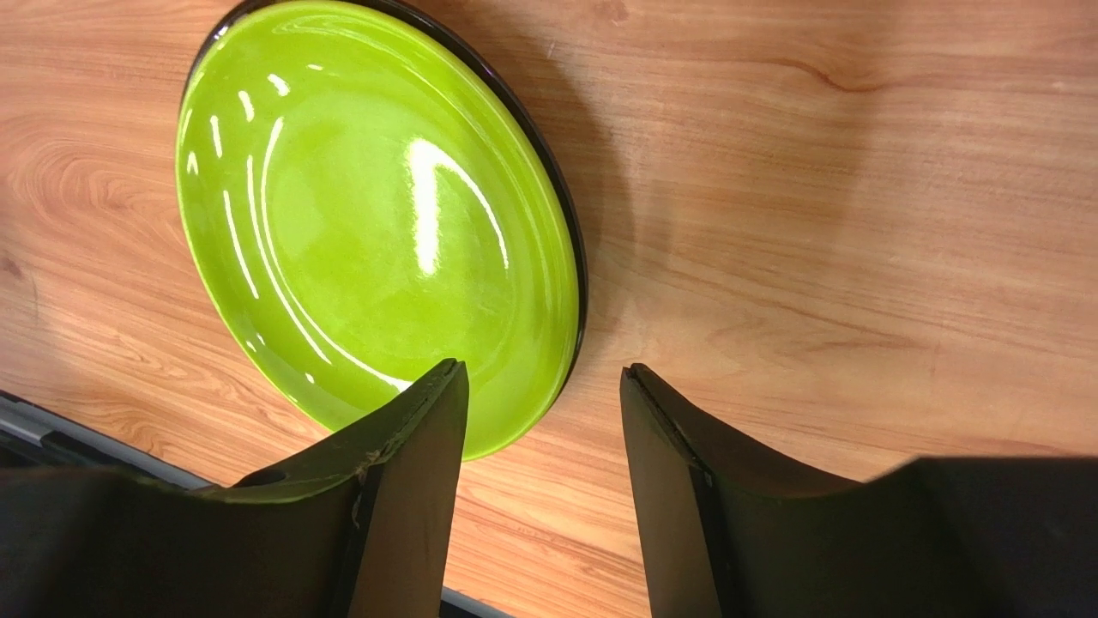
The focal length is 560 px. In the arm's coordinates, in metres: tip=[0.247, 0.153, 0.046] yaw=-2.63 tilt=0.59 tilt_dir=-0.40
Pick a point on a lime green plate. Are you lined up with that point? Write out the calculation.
Lime green plate: at (375, 202)
Spot straight below the gripper: (558, 346)
Offset right in the picture ≈ -0.069 m
Offset up in the picture ≈ 0.034 m
Picture right, in the arm's axes = (cos(yaw), sin(yaw)) = (cos(-2.63), sin(-2.63)) = (-0.872, -0.490)
Picture up, in the arm's axes = (-sin(yaw), cos(yaw)) = (0.490, -0.872)
Move = offset right × picture right + offset up × picture up = -0.069 × (-0.872, -0.490) + 0.034 × (0.490, -0.872) = (0.077, 0.004) m
Target = tip + move = (0.247, 0.153) + (0.077, 0.004) = (0.324, 0.157) m
Distance to move = √(0.077² + 0.004²) = 0.077 m
Lined up (within 0.02 m)? 0.077 ≥ 0.02, so no
